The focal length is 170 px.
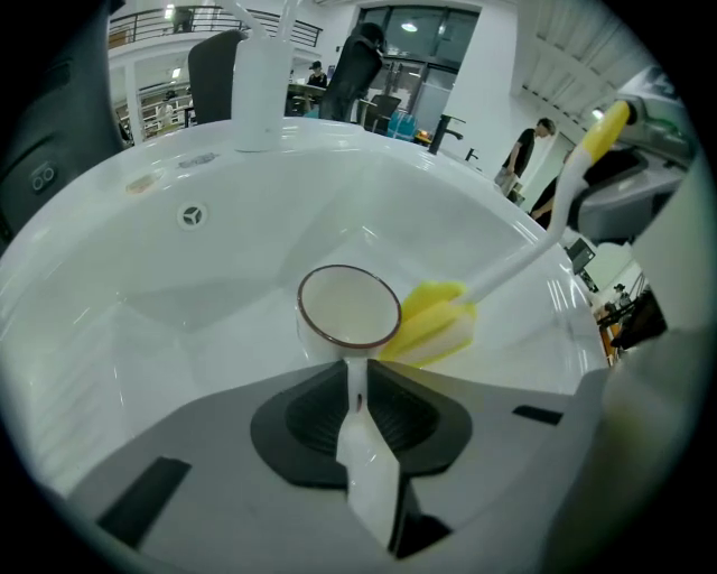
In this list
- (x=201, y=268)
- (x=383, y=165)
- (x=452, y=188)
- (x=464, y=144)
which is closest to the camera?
(x=201, y=268)

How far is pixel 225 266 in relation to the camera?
0.512 ft

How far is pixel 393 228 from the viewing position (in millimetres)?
290

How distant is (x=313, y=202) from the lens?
213 millimetres

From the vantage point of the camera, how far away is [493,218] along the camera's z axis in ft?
0.65

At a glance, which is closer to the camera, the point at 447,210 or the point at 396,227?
the point at 447,210

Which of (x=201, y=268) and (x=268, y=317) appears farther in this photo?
(x=268, y=317)

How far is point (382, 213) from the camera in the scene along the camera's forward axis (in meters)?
0.29

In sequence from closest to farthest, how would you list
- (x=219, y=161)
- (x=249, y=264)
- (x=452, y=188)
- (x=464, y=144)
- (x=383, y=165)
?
(x=219, y=161) < (x=249, y=264) < (x=452, y=188) < (x=383, y=165) < (x=464, y=144)

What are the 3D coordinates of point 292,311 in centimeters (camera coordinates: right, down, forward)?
(-8.2, 3.8, 21.1)

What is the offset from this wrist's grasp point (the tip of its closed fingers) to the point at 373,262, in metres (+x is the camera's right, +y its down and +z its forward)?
(0.022, -0.086, 0.174)

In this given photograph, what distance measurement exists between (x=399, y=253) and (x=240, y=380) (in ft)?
0.97

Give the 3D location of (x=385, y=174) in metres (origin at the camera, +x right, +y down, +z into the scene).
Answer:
(0.052, -0.184, 0.257)

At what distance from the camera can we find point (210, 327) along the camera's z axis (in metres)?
0.15

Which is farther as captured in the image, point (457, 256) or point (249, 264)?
point (457, 256)

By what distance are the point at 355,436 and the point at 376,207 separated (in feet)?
1.10

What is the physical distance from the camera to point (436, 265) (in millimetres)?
271

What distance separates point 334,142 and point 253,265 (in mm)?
200

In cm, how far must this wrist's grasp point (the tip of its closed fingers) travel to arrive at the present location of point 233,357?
15.1

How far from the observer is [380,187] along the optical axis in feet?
0.89

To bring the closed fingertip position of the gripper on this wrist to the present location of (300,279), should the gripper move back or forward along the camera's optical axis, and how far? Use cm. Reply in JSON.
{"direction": "forward", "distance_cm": 13.2}

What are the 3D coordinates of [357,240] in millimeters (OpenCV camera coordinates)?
(4, -76, 303)

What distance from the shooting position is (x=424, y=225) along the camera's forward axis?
0.857 feet

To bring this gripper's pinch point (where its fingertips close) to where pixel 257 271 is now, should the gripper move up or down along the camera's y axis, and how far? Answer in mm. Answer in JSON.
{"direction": "up", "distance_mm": 66}

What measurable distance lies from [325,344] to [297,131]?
0.886 feet

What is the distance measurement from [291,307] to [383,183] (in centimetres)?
25.1

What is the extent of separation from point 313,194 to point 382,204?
0.438 feet
